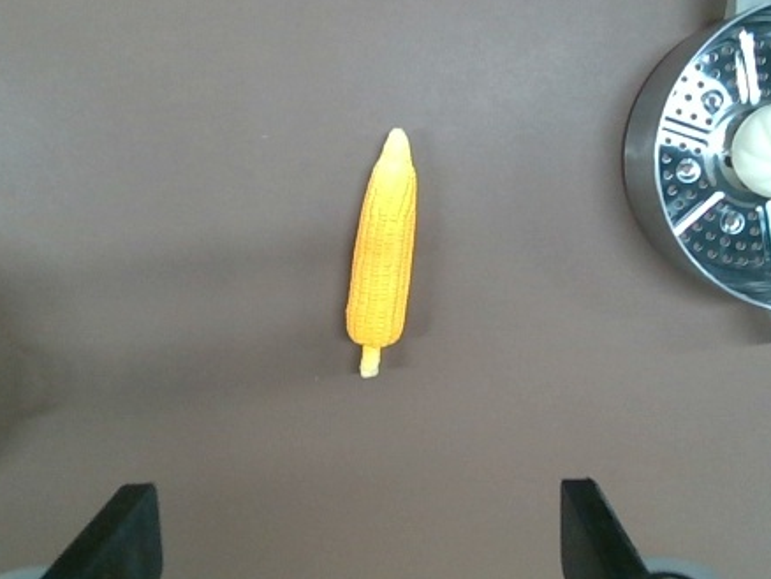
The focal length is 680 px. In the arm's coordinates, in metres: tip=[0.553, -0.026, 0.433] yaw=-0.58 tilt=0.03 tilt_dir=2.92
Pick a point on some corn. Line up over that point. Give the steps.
Corn: at (377, 289)
Where the gripper would land: (403, 255)
Gap right in the image ≈ -0.021 m
Gap up in the image ≈ -0.026 m
Image right, in the arm's axes = (cos(yaw), sin(yaw)) = (cos(-0.58), sin(-0.58)) = (0.836, -0.548)
Image up, in the arm's axes = (-sin(yaw), cos(yaw)) = (0.548, 0.836)
Move = gap right * image right + gap up * image up = -0.021 * (0.836, -0.548) + (-0.026) * (0.548, 0.836) = (-0.032, -0.010) m
Target = tip + move = (0.553, -0.026) + (-0.032, -0.010) = (0.521, -0.036) m
Length of the move = sqrt((-0.032)^2 + (-0.010)^2) = 0.034 m
Lined up already (within 0.02 m)? 0.034 >= 0.02, so no
